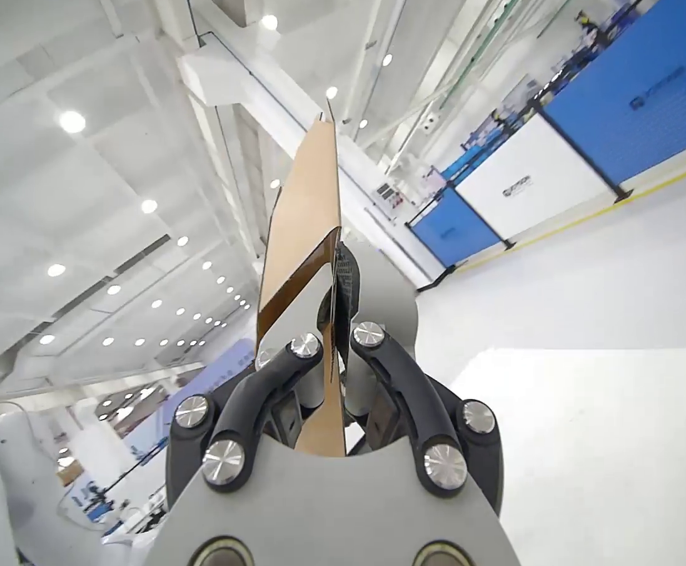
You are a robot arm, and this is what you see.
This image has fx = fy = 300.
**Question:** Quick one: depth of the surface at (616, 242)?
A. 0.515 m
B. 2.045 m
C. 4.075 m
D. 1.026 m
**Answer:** B. 2.045 m

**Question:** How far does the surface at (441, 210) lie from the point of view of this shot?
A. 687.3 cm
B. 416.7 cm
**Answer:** B. 416.7 cm

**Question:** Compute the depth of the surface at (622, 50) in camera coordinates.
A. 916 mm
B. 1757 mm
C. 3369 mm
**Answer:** B. 1757 mm

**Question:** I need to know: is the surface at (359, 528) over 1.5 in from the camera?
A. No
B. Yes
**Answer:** B. Yes

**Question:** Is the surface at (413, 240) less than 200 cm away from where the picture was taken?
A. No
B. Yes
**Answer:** A. No

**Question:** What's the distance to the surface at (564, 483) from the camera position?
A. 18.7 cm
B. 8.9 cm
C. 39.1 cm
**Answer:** C. 39.1 cm

